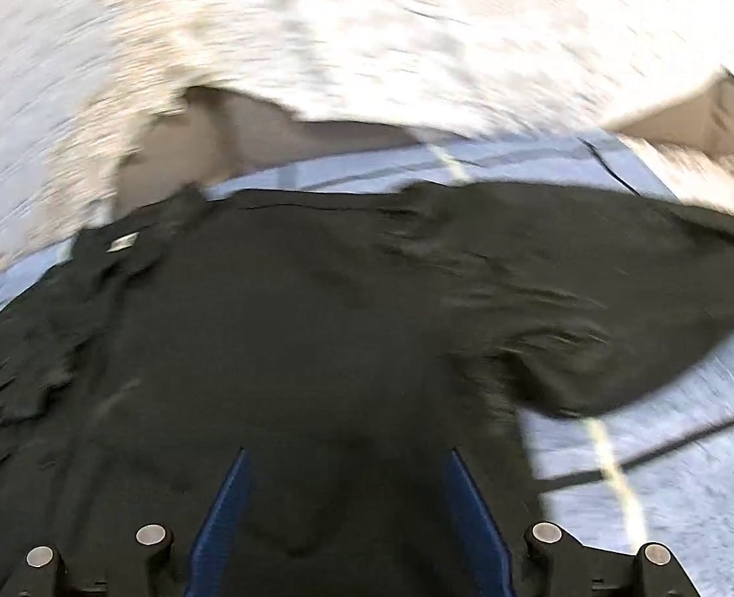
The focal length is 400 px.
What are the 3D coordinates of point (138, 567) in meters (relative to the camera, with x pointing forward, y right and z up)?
(0.054, -0.043, -0.050)

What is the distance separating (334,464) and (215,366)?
0.378 ft

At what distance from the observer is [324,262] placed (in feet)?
0.921

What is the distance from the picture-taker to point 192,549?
0.064 m

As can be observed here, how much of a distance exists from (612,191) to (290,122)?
1.102ft

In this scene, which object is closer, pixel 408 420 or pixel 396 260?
pixel 408 420

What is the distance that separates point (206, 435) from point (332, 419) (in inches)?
3.07

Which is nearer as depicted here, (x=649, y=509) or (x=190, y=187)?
(x=649, y=509)

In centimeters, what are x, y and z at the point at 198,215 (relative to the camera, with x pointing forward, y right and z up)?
(38.7, -17.3, 9.1)

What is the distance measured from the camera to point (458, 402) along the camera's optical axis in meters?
0.171

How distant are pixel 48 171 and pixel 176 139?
187mm

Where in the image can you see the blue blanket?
[706, 471]

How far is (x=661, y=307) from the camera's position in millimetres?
182

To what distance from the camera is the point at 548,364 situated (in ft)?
0.558

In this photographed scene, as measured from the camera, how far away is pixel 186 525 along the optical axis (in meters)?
0.072

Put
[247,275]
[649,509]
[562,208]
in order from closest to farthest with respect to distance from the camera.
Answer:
[649,509] < [562,208] < [247,275]

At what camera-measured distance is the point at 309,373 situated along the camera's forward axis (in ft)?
0.722

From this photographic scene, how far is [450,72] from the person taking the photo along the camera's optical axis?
37.8 centimetres
